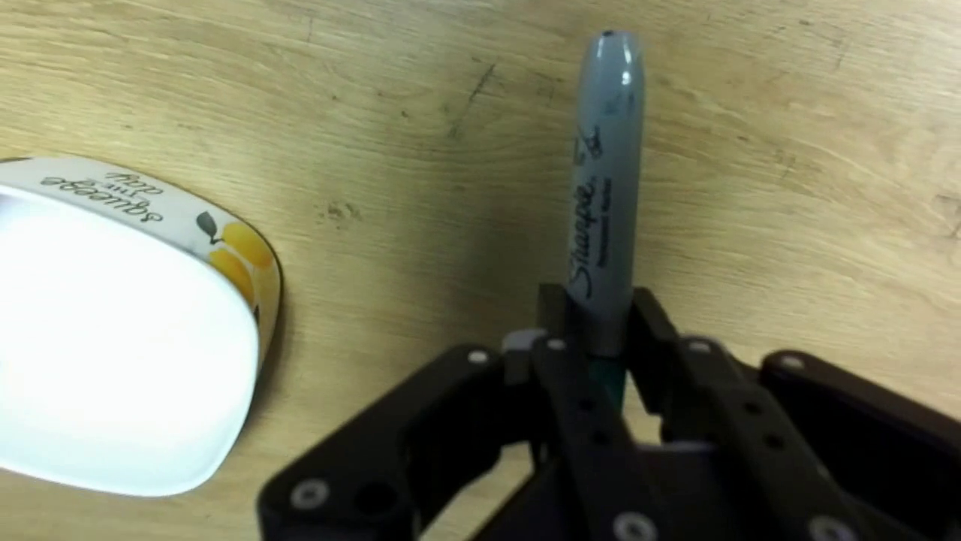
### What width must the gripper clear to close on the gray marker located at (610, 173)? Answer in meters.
about 0.016 m

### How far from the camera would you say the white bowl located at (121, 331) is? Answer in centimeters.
about 33.7 cm

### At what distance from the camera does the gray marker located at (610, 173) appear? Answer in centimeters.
about 14.2 cm

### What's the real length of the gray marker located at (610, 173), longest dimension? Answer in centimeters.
about 8.5 cm

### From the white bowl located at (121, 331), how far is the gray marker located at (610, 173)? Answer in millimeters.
about 327 mm

